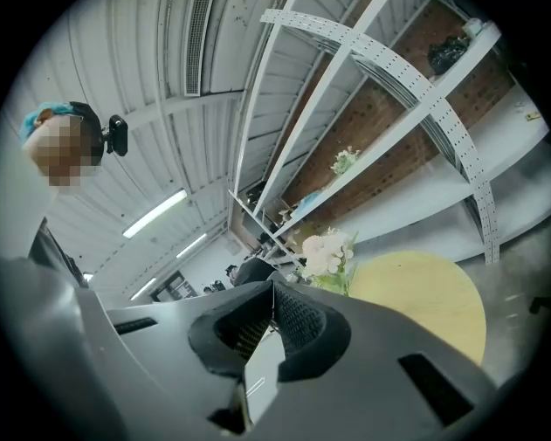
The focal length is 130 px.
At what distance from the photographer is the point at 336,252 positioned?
249 mm

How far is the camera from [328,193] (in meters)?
0.840

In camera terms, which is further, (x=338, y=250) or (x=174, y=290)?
(x=174, y=290)

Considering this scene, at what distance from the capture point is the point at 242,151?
1.156 metres

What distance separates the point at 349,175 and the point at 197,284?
18.802 ft

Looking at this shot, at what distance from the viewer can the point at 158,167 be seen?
1.476m

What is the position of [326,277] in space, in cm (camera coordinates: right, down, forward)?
(10.7, 12.1, 25.8)

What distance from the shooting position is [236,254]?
16.739 feet

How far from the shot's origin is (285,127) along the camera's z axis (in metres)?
1.326

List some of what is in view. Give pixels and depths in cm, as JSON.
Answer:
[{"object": "flowers", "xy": [327, 253], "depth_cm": 25.3}]

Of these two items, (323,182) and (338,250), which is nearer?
(338,250)

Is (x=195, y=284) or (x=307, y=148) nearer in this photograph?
(x=307, y=148)

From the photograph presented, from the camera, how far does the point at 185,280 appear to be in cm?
435.7

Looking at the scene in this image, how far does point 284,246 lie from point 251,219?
1093 mm

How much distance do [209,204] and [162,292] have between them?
433.6cm

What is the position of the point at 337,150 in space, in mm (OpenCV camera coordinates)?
(628, -708, 1173)

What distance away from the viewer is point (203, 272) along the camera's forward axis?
15.020ft

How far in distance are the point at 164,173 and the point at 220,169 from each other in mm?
1270
